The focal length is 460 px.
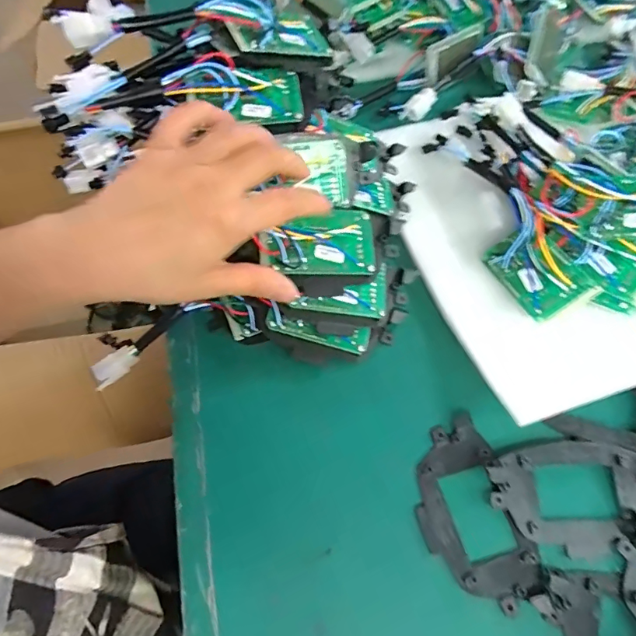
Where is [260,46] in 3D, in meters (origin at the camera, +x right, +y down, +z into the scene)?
(-0.042, -0.200, 0.346)

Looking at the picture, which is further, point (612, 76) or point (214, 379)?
point (612, 76)

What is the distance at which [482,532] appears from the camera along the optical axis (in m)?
0.296

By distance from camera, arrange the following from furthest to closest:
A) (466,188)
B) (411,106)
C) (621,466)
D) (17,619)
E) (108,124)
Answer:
(411,106) → (466,188) → (108,124) → (621,466) → (17,619)

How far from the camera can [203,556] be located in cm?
29.4

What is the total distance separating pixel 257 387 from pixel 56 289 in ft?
0.472

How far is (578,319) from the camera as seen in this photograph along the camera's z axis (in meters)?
0.343

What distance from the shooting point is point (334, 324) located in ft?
1.132

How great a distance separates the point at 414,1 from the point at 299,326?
0.412 m

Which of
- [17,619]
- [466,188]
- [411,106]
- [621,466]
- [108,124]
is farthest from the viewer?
[411,106]

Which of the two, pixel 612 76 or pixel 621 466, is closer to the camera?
pixel 621 466

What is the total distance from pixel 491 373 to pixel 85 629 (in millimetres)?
321

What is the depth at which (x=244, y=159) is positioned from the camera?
0.272 metres

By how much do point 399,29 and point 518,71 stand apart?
131 millimetres

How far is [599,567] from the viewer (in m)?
0.285

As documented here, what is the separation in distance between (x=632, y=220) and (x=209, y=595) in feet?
1.272

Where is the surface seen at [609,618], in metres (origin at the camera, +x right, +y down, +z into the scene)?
(0.176, 0.182, 0.272)

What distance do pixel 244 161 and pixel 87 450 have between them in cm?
65.8

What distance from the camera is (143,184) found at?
260 millimetres

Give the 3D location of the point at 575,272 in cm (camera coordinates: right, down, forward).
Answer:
(19.3, -3.4, 34.1)

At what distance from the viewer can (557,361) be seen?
0.327 m

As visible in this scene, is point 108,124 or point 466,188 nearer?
point 108,124

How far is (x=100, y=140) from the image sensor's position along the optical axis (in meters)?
0.389
